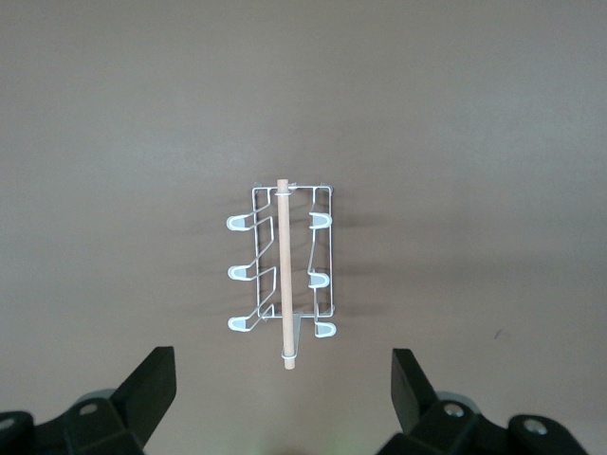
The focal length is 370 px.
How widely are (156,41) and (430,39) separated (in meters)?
0.446

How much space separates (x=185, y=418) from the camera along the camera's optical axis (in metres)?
0.699

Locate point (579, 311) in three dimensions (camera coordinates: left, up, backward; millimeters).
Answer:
(-481, -141, -643)

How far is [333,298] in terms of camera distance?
0.654m

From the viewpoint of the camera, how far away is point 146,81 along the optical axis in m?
0.610

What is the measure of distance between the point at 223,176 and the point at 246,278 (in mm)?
216

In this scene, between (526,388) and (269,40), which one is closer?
(269,40)

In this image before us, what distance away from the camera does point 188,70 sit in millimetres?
605

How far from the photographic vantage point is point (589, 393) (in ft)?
2.180

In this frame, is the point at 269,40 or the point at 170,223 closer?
the point at 269,40

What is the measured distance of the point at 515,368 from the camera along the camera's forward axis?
0.662 meters

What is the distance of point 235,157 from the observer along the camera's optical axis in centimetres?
62.4

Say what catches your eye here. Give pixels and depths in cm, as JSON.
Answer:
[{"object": "holder", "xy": [320, 281], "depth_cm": 48.5}]

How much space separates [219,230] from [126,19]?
37.8 cm

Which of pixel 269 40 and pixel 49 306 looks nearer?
pixel 269 40

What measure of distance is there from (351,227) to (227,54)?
0.354 m

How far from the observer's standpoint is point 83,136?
0.626 m

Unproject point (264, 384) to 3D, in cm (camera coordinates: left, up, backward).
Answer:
(7.9, -28.5, -68.3)
